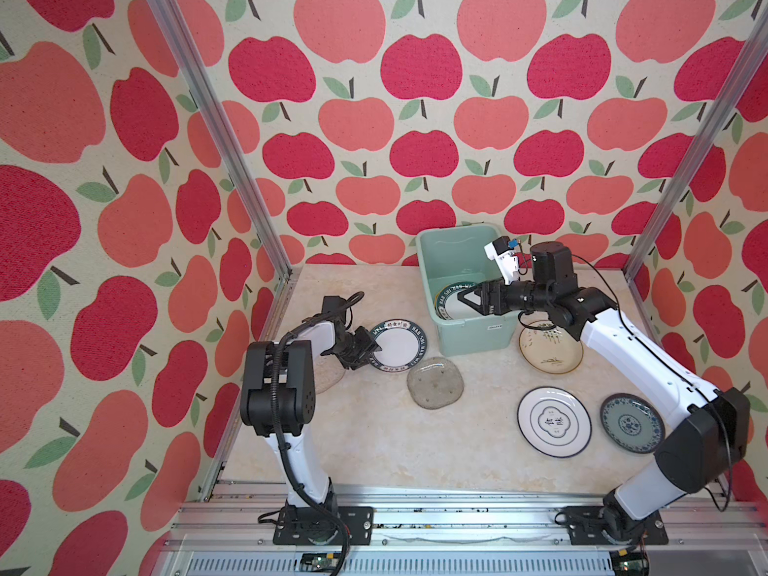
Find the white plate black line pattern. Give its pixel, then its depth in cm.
(552, 422), 89.2 cm
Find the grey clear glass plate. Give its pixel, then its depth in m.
(434, 382), 0.969 m
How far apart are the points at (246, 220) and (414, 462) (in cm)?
83.2
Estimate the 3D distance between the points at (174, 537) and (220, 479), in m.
0.12
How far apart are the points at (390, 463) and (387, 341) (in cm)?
33.5
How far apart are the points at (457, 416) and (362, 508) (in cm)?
29.5
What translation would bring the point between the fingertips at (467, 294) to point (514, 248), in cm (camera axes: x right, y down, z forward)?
8.5, -9.0, -6.5
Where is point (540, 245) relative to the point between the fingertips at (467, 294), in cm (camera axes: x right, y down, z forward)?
11.9, -8.6, -12.4
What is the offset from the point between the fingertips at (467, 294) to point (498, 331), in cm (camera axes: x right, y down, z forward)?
9.6, 9.2, 18.0
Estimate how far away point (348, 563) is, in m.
0.72
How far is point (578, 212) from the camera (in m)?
1.11
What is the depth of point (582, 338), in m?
0.58
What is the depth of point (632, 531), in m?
0.68
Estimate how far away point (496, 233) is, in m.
1.07
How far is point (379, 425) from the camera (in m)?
0.90
